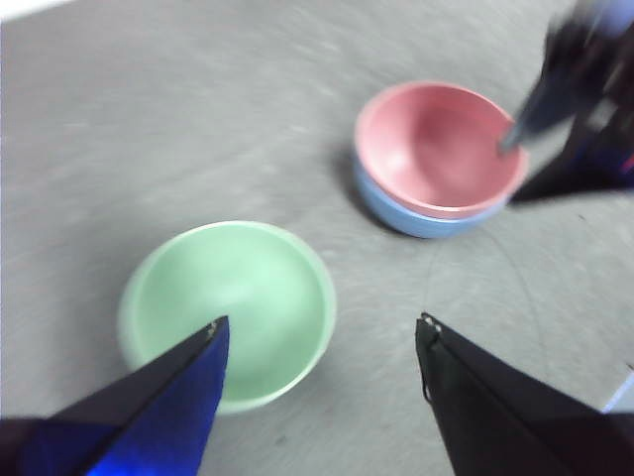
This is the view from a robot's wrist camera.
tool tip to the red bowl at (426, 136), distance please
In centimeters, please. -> Close to 40.1 centimeters.
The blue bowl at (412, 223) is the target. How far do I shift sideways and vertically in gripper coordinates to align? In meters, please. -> The gripper should go 0.080 meters right and 0.059 meters down.
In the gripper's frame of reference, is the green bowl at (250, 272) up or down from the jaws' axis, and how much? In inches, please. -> It's 3.8 inches down.
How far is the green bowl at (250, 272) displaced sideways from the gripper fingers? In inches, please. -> 2.6 inches left, approximately.
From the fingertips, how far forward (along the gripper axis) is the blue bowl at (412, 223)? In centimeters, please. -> About 27.3 centimeters.
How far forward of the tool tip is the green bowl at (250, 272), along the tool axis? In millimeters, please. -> 248 millimeters in the pointing direction.
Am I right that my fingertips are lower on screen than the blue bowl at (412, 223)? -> Yes.
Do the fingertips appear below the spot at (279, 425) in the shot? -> No.
